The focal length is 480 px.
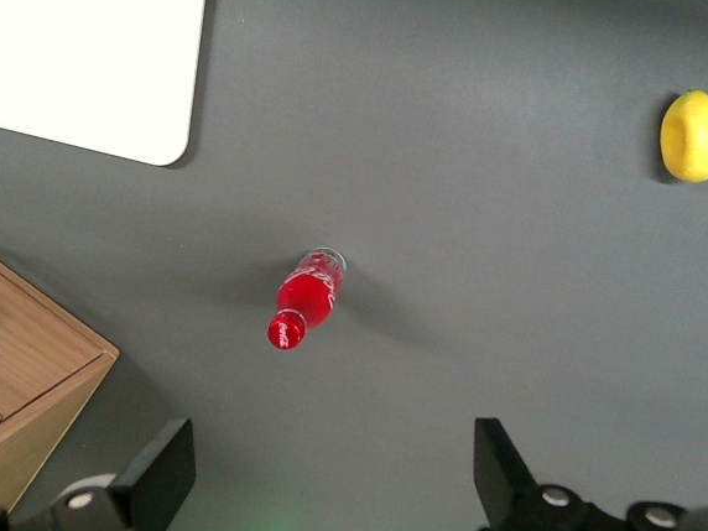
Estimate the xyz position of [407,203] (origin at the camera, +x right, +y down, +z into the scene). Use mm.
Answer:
(60, -69, 529)

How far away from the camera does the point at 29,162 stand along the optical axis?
1.837ft

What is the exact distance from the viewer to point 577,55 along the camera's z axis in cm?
47.2

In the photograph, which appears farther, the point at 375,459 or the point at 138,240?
the point at 375,459

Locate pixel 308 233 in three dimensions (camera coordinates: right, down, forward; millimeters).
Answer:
(-52, -37, 549)

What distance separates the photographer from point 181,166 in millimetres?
543

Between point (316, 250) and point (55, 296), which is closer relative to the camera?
point (316, 250)

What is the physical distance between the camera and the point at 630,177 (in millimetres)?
498

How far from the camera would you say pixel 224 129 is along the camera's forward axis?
1.726 ft

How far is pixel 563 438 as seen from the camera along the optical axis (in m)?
0.589

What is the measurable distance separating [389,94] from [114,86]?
302 mm

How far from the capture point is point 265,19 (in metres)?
0.491

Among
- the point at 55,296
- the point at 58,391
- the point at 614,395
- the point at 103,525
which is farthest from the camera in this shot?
the point at 55,296

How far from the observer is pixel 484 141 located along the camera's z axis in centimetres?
50.3

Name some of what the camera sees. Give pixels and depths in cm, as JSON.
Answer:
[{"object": "cabinet", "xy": [19, 375], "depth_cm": 49.6}]

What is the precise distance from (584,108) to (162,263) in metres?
0.504

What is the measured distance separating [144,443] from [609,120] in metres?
0.700

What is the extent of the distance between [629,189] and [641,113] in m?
0.078
